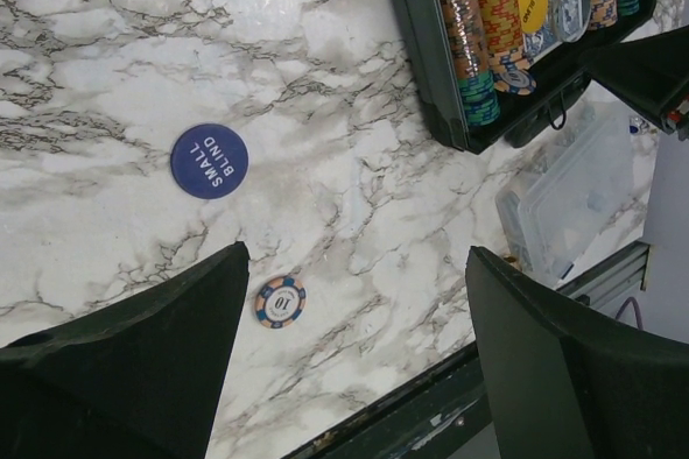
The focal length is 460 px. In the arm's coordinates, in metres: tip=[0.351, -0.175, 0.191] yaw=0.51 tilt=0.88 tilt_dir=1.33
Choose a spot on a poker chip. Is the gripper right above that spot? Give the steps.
Poker chip: at (281, 298)
Going straight down, the gripper lands at: (188, 172)
Offset right in the image: about 0.056 m
Offset up in the image: about -0.105 m
Image right, in the arm's axes = (cos(yaw), sin(yaw)) = (cos(0.51), sin(0.51)) = (0.873, 0.488)
Image up, in the arm's axes = (-sin(yaw), cos(yaw)) = (-0.488, 0.873)
Move = offset right * image right + offset up * image up = 0.056 * (0.873, 0.488) + (-0.105) * (-0.488, 0.873) = (0.100, -0.064) m
New position = tip + move = (0.351, -0.175) + (0.100, -0.064) = (0.451, -0.239) m
Length of the move = sqrt(0.100^2 + (-0.064)^2) = 0.119 m
Lined up (within 0.02 m)? 0.119 >= 0.02, so no
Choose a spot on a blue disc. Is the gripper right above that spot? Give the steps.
Blue disc: at (208, 154)
Going straight down, the gripper lands at: (188, 172)
Offset right in the image: about 0.013 m
Offset up in the image: about 0.010 m
Image right, in the arm's axes = (cos(yaw), sin(yaw)) = (cos(0.51), sin(0.51)) = (0.873, 0.488)
Image up, in the arm's axes = (-sin(yaw), cos(yaw)) = (-0.488, 0.873)
Move = offset right * image right + offset up * image up = 0.013 * (0.873, 0.488) + 0.010 * (-0.488, 0.873) = (0.006, 0.015) m
New position = tip + move = (0.351, -0.175) + (0.006, 0.015) = (0.357, -0.160) m
Length of the move = sqrt(0.006^2 + 0.015^2) = 0.016 m
Lined up (within 0.02 m)? 0.016 < 0.02, so yes
